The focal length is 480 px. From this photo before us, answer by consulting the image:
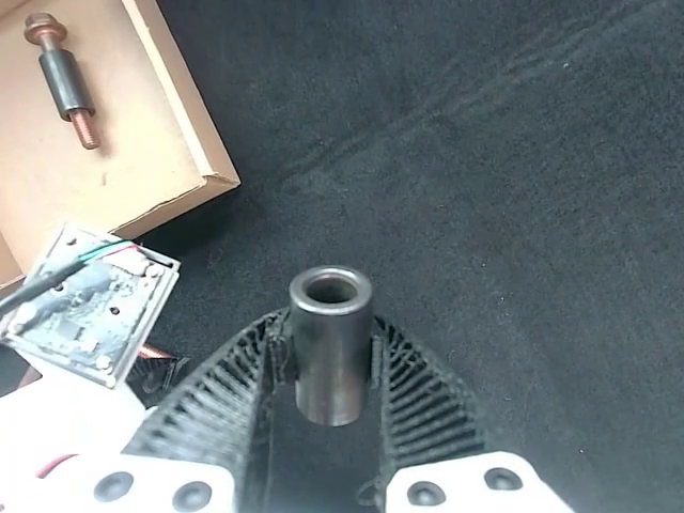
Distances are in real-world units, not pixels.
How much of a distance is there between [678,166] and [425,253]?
4.90 inches

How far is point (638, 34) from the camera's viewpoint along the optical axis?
23.0cm

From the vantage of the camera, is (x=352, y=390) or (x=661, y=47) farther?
(x=661, y=47)

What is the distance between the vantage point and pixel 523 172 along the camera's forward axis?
0.24 metres

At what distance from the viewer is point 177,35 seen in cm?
27.2

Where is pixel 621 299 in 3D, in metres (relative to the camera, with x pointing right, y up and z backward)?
(0.139, -0.025, -0.238)

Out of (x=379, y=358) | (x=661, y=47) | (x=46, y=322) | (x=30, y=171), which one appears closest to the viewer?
(x=379, y=358)

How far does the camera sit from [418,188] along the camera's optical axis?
0.25m

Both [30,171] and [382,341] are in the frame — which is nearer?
[382,341]

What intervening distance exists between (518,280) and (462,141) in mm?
76

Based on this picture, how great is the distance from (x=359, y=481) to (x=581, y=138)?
0.698ft

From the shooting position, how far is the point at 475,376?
0.25 meters

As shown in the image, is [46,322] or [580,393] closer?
[46,322]

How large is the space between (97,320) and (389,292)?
0.15 m

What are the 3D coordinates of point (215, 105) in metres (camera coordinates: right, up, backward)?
(-0.067, 0.080, -0.270)

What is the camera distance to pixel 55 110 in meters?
0.28

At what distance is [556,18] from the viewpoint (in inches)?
9.31

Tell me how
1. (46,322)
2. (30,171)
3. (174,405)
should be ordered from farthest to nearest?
1. (30,171)
2. (46,322)
3. (174,405)

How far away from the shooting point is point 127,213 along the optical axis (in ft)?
0.90

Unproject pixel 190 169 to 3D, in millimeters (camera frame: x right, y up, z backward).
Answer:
(-80, 44, -267)

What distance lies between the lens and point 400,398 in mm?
97

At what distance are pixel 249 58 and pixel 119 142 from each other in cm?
8.7

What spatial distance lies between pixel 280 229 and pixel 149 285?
127 millimetres
